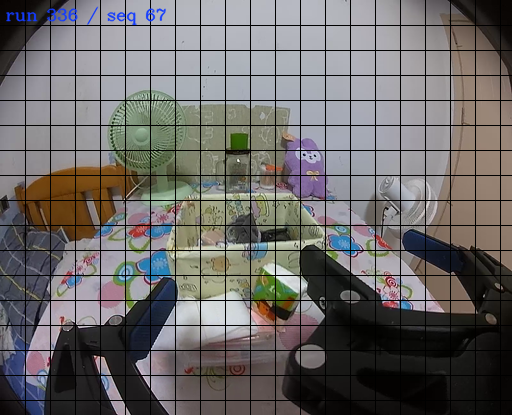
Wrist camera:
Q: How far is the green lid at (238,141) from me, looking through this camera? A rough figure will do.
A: 522 mm
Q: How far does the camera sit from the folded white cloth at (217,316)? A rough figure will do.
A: 200 mm
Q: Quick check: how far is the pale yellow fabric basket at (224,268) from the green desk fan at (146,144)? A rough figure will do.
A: 375 mm
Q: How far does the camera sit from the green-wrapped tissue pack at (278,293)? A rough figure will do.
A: 199 mm
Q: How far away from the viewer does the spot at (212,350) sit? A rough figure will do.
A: 170 mm
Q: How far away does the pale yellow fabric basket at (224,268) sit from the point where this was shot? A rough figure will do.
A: 220 mm
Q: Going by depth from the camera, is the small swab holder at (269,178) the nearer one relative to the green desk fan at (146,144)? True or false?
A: false
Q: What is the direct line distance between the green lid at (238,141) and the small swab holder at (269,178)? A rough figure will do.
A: 170 mm
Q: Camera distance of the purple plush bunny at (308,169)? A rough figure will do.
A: 595 mm
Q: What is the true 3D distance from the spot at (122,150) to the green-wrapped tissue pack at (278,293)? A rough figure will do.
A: 484 mm
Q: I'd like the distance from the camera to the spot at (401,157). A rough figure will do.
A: 749 mm
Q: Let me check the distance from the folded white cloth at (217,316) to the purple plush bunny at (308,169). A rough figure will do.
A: 523 mm
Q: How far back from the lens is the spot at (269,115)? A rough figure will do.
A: 612 mm
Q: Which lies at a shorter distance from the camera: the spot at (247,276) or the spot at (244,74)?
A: the spot at (247,276)
